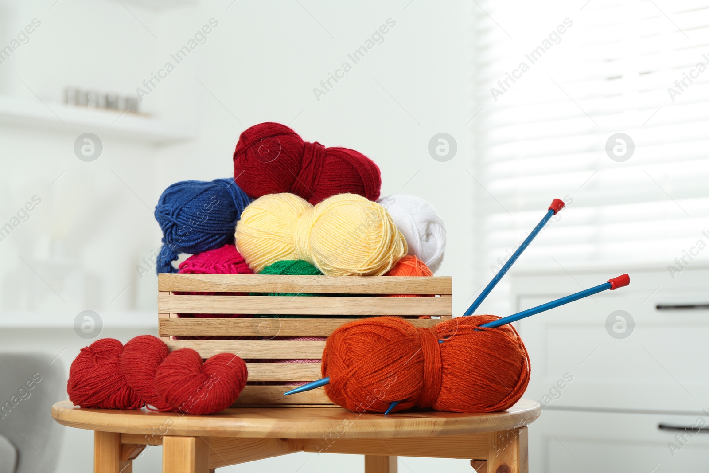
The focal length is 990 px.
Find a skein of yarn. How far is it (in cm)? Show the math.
Position in the image: (425, 365)
Edge pixels: (322, 364), (529, 366)
Size in the image = √((529 − 322)² + (366 − 364)²) = 207 px
Real size ≈ 19.8 cm
Distance = focal length × real size ÷ size in the image = 990 × 19.8 ÷ 207 = 94.7 cm
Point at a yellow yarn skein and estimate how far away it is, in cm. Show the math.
Position in the image: (349, 237)
Edge pixels: (296, 229), (407, 246)
Size in the image = √((407 − 296)² + (246 − 229)²) = 112 px
Real size ≈ 11.6 cm
Distance = focal length × real size ÷ size in the image = 990 × 11.6 ÷ 112 = 102.5 cm
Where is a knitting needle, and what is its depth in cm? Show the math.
Position in the image: (562, 301)
Edge pixels: (480, 326), (629, 279)
Size in the image = √((629 − 480)² + (326 − 279)²) = 156 px
Real size ≈ 15.3 cm
Distance = focal length × real size ÷ size in the image = 990 × 15.3 ÷ 156 = 97.1 cm
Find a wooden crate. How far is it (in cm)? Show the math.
Position in the image: (272, 328)
Edge pixels: (159, 333), (451, 305)
Size in the image = √((451 − 159)² + (333 − 305)²) = 293 px
Real size ≈ 29.9 cm
Distance = focal length × real size ÷ size in the image = 990 × 29.9 ÷ 293 = 101.0 cm
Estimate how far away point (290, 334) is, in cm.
101.5
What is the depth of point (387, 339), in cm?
93.2
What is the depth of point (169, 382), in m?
0.91
